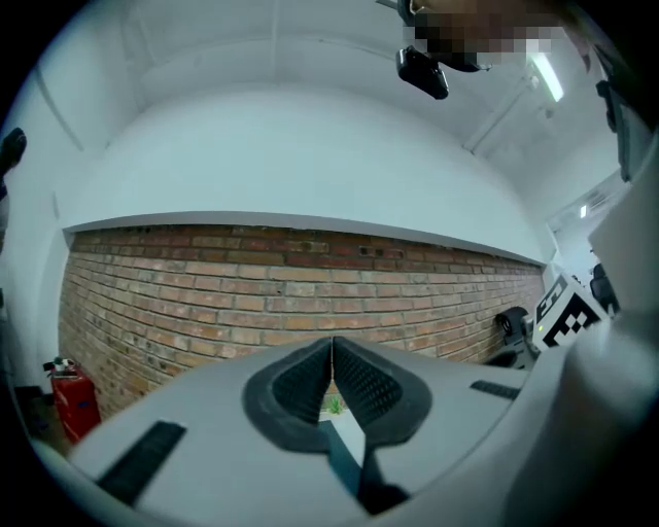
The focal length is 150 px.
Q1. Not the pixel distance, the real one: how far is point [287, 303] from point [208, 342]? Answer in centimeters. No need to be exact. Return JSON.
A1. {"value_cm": 32}

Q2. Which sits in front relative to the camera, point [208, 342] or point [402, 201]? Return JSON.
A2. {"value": "point [208, 342]"}

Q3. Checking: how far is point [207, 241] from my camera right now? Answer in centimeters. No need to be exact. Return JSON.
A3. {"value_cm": 54}

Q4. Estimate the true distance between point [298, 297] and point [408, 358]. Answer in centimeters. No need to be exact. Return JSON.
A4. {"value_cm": 50}

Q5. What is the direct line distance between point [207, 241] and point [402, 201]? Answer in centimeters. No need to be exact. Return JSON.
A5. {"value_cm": 83}

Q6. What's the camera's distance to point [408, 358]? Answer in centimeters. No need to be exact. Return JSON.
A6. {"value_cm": 7}

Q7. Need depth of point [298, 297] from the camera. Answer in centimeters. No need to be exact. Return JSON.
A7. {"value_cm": 54}

